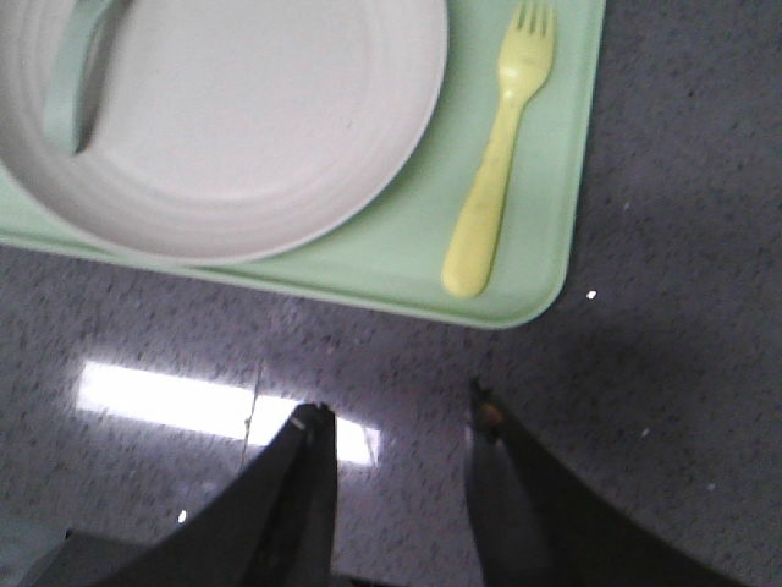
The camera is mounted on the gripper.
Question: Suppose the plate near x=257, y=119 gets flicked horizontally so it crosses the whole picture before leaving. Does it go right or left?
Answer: Right

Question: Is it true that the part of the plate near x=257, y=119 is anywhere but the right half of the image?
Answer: Yes

